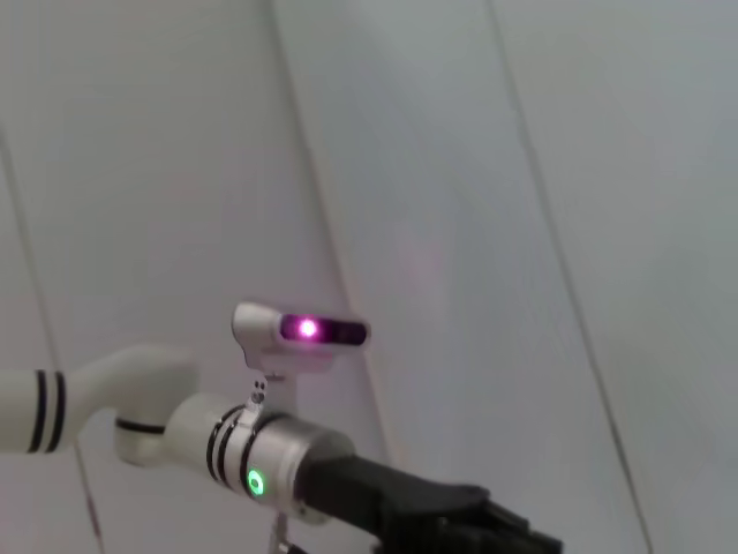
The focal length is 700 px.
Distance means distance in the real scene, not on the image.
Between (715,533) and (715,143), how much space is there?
360 mm

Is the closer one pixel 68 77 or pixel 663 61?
pixel 663 61

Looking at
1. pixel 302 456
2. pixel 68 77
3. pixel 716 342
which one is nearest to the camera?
pixel 302 456

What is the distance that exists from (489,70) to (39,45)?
0.514 metres

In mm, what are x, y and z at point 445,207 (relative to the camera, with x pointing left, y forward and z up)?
(-83, 841, 87)

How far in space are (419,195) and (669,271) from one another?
1.053 ft

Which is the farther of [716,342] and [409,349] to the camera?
[409,349]

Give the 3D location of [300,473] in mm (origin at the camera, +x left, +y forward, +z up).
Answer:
(54, 495, -138)

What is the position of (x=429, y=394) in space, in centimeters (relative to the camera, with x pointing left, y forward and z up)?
(-6.7, 89.1, -14.7)

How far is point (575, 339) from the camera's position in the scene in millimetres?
734

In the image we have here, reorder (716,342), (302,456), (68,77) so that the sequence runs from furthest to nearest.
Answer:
1. (68,77)
2. (716,342)
3. (302,456)

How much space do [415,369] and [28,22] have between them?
2.009ft

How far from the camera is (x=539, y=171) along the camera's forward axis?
2.413 feet

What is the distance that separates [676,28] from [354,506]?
50.8 cm

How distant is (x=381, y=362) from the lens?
0.931m

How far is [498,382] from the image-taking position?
2.690 feet

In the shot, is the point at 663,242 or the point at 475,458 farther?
the point at 475,458

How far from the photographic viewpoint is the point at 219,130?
914 mm

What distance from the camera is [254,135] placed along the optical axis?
3.066ft

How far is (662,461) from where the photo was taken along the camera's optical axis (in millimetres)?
687

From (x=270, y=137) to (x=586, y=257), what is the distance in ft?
1.504

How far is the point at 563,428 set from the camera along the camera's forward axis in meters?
0.761

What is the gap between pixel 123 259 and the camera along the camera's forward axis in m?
0.865
